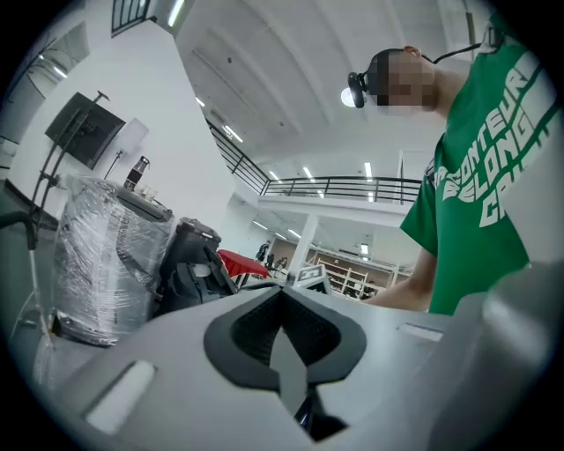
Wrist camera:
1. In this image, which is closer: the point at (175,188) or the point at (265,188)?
the point at (175,188)
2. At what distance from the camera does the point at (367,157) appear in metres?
approx. 4.39 m
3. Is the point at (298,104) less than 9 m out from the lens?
yes
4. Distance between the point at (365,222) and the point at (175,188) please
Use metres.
approx. 3.53 m
